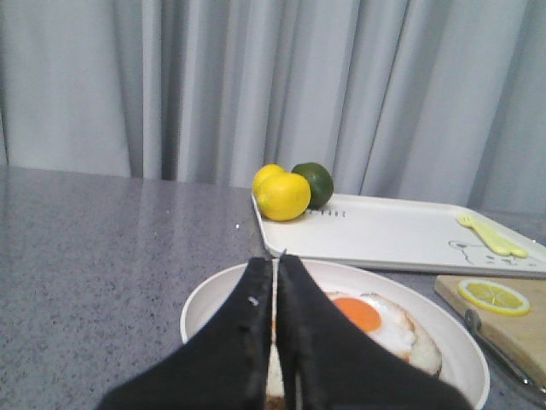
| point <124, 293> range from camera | 34.7 cm |
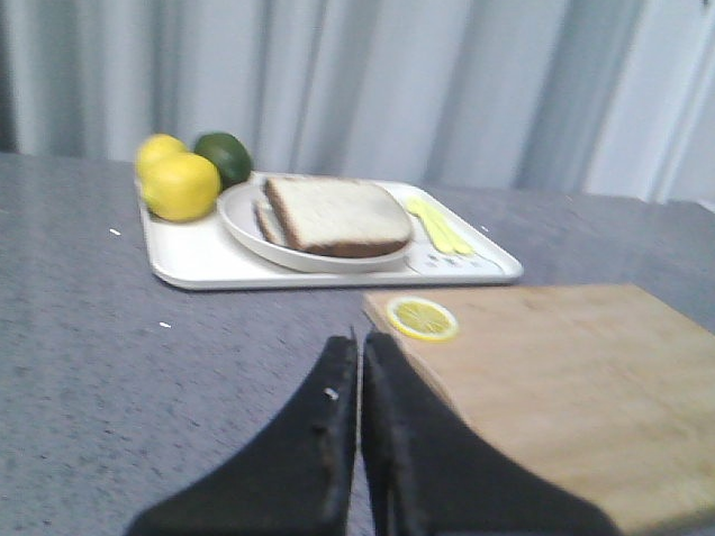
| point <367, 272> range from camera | 51.2 cm |
